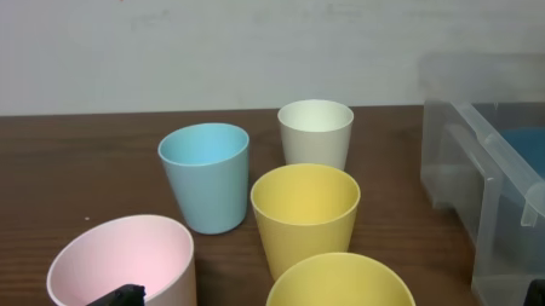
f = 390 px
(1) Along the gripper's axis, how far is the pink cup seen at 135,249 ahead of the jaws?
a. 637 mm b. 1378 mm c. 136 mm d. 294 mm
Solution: c
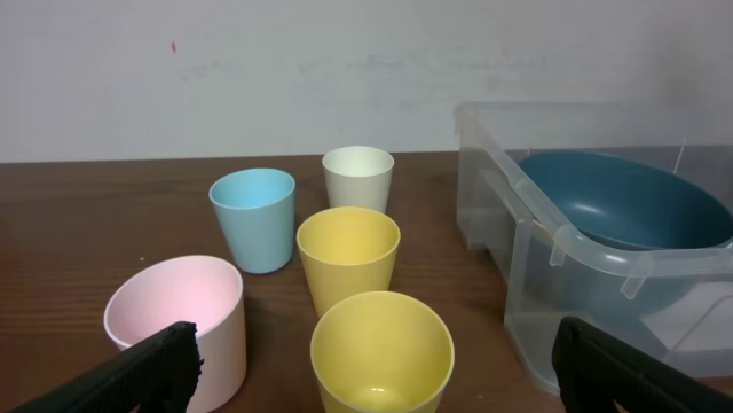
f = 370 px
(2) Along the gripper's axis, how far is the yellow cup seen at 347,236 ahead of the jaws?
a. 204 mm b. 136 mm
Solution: a
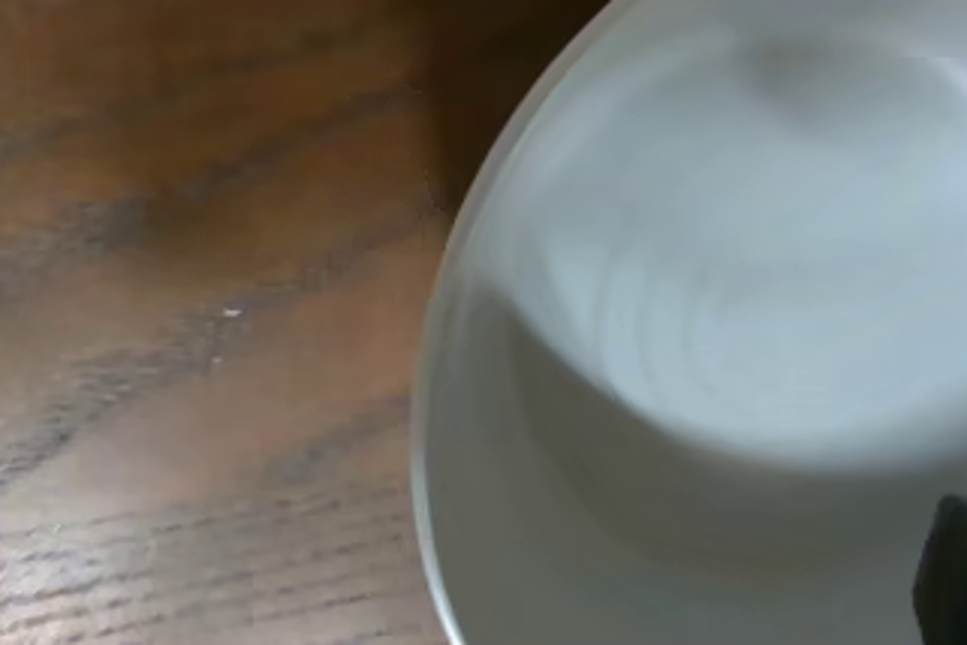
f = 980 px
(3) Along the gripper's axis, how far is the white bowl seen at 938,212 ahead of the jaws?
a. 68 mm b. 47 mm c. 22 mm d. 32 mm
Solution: a
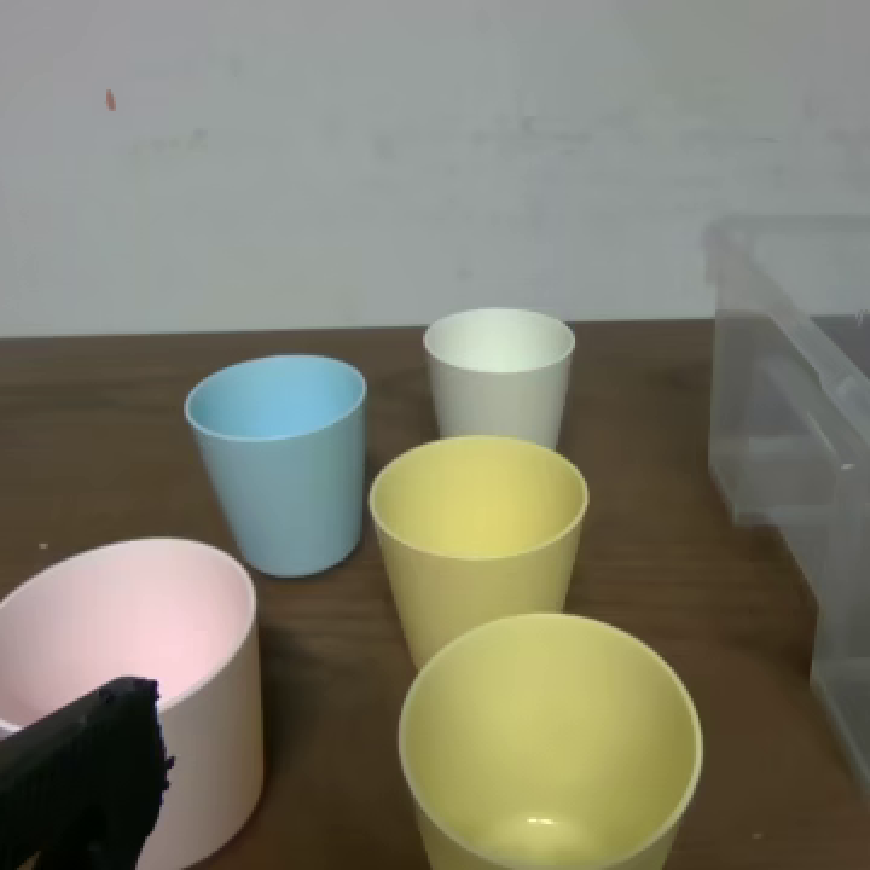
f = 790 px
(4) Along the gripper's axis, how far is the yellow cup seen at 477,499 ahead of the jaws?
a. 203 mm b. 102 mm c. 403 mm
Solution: a
